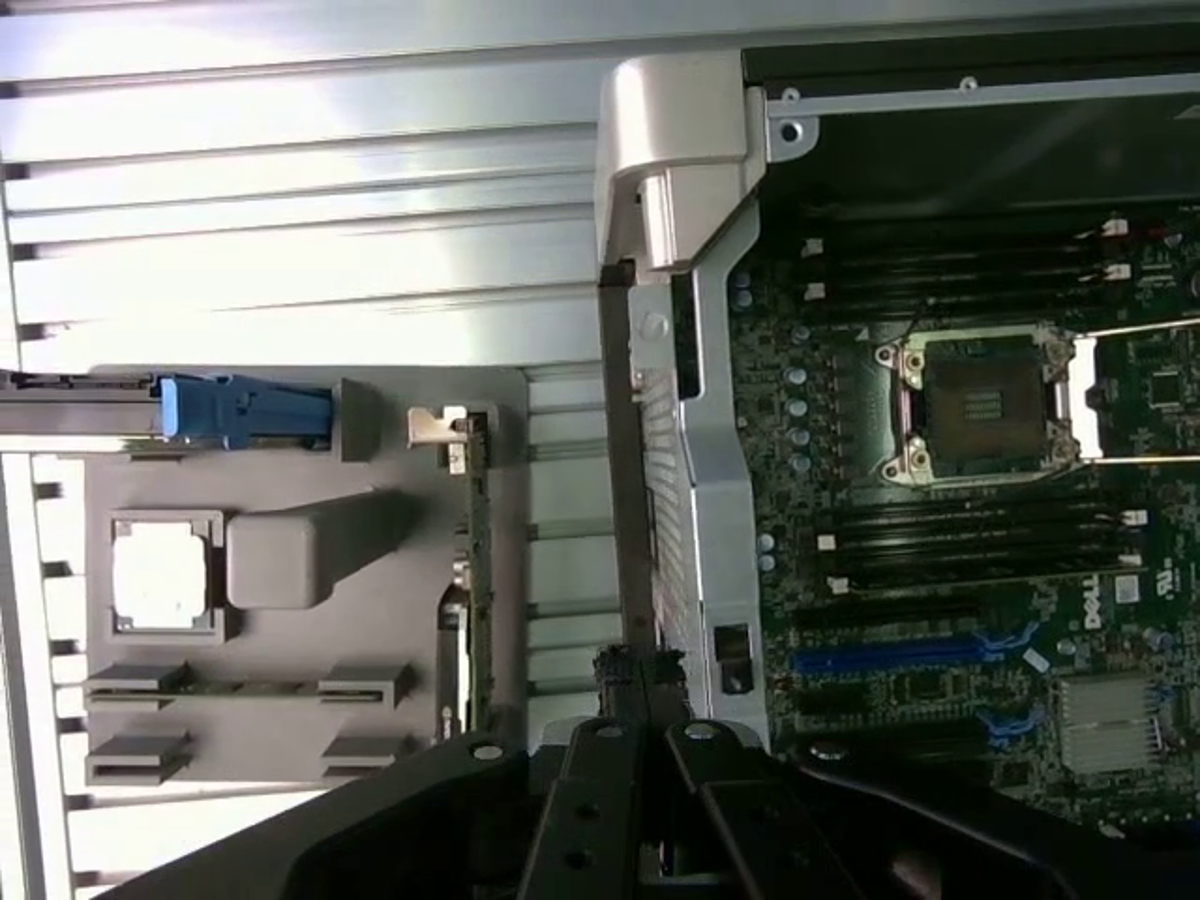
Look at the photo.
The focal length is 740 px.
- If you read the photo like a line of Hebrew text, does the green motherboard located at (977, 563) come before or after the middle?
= before
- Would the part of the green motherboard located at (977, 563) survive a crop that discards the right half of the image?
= no
